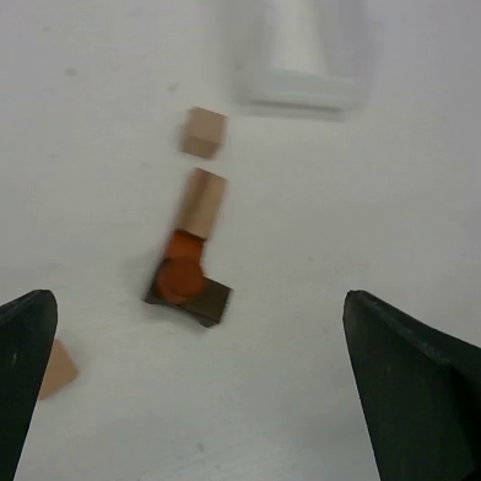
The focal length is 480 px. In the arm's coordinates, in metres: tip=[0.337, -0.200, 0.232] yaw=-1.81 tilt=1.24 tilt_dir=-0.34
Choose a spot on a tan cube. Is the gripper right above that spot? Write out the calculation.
Tan cube: at (204, 135)
Where the gripper would land: (122, 389)
Error right in the picture ≈ 0.050 m
Error up in the picture ≈ 0.204 m
Picture right, in the arm's axes = (cos(yaw), sin(yaw)) = (cos(-1.81), sin(-1.81)) = (-0.237, -0.972)
Picture up, in the arm's axes = (-sin(yaw), cos(yaw)) = (0.972, -0.237)
Move = error right · picture right + error up · picture up = 0.050 · (-0.237, -0.972) + 0.204 · (0.972, -0.237) = (0.186, -0.097) m
New position = tip + move = (0.337, -0.200) + (0.186, -0.097) = (0.523, -0.297) m
Length of the move = √(0.186² + (-0.097)²) = 0.210 m
Lined up (within 0.02 m)? 0.210 ≥ 0.02, so no
